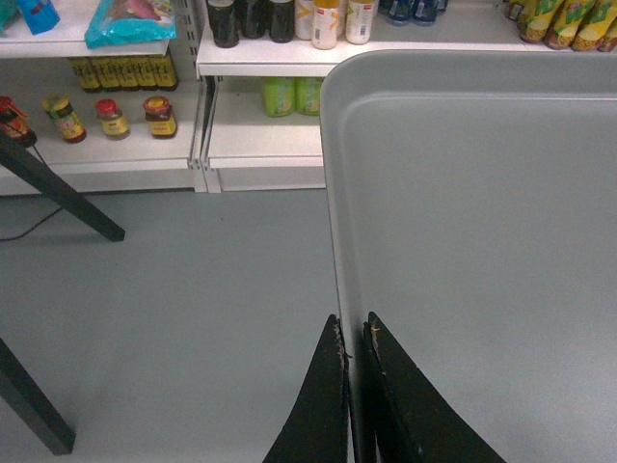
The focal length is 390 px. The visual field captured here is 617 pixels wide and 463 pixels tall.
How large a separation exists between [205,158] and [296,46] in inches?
16.17

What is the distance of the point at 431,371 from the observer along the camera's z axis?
0.100m

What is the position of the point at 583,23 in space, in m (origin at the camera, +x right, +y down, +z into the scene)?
(0.738, -0.586, 1.055)

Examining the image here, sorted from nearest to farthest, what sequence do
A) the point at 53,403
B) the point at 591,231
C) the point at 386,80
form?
the point at 591,231 → the point at 386,80 → the point at 53,403

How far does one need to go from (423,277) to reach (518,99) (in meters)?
0.104

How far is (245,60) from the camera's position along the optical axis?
98.8 cm

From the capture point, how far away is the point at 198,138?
1.213 m

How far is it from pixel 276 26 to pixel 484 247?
3.488 ft

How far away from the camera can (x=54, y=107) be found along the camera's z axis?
1.079 metres

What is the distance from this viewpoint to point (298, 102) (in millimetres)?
1255

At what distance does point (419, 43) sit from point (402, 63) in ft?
3.480

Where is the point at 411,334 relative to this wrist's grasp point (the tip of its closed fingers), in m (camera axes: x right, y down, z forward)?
(0.018, 0.004, 0.006)

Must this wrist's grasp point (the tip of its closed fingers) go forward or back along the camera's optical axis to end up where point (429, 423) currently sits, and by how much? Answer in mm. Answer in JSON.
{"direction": "back", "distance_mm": 36}

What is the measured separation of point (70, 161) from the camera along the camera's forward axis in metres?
1.130

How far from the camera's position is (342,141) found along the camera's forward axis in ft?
0.481

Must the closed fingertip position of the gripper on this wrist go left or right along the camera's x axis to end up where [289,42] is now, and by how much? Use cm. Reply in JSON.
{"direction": "left", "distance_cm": 7.5}

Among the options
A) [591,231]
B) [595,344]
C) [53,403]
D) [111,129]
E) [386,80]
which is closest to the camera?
[595,344]

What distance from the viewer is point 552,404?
0.096m

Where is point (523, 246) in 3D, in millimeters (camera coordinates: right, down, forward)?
(67, 3, 124)

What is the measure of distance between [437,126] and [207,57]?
98.9 cm

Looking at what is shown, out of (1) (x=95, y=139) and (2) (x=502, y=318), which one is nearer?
(2) (x=502, y=318)

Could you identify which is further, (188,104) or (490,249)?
(188,104)

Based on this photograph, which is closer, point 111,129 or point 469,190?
point 469,190

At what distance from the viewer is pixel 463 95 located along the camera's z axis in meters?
0.166

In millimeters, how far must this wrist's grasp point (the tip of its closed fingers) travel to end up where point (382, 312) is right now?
14

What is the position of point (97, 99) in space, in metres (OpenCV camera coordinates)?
(-0.725, -0.464, 1.301)

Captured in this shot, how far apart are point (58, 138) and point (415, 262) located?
137.2 centimetres
